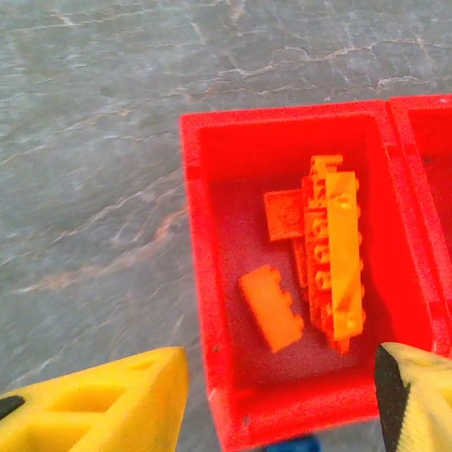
the red containers at pixel 197,235 sideways correction (mm)	39 left
forward TCP travel left to the red containers at pixel 197,235 (mm)	92
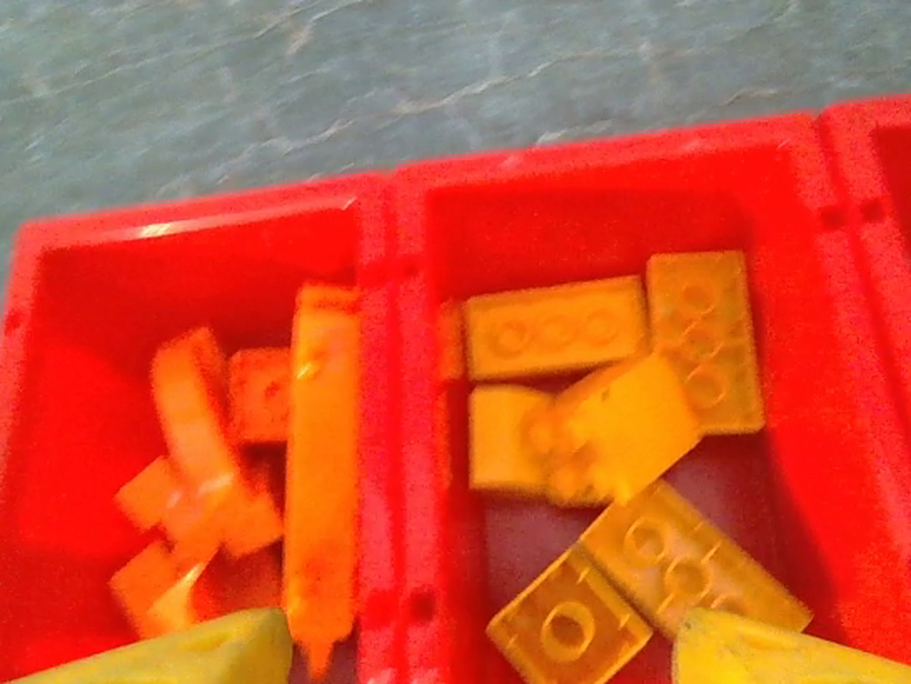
the loose yellow brick at pixel 569,634 sideways correction (mm)	24 right
forward TCP travel left to the loose yellow brick at pixel 569,634 (mm)	64
